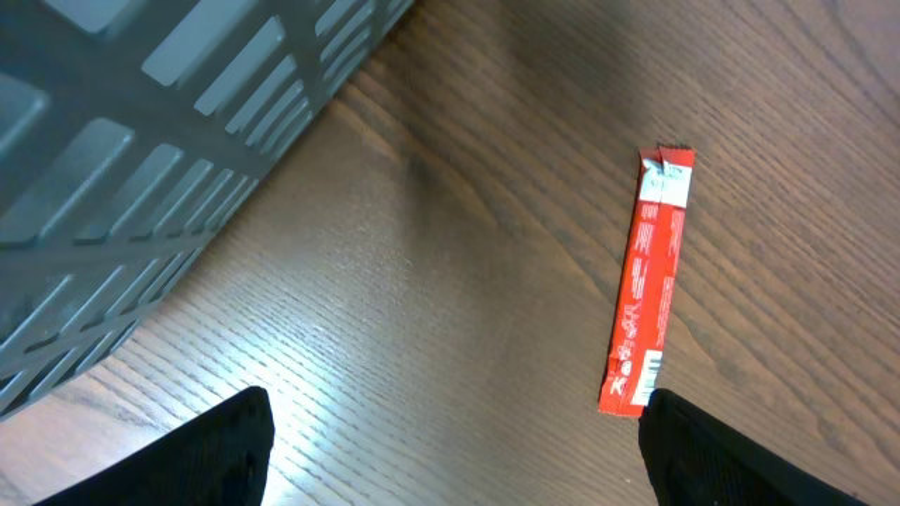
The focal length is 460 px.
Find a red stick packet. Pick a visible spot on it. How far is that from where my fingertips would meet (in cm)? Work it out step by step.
Where the fingertips would meet: at (448, 414), depth ~ 9.5 cm
Red stick packet: at (667, 162), depth ~ 26.3 cm
Forward = object depth - fingertip depth = 26.3 - 9.5 = 16.8 cm
Right of the fingertips ~ 12.4 cm
Down from the fingertips ~ -8.6 cm
Distance = sqrt(forward**2 + right**2 + down**2) = sqrt(16.8**2 + 12.4**2 + (-8.6)**2) = 22.6 cm
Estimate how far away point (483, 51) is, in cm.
25.4
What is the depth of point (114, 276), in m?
0.139
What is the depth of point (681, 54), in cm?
27.1
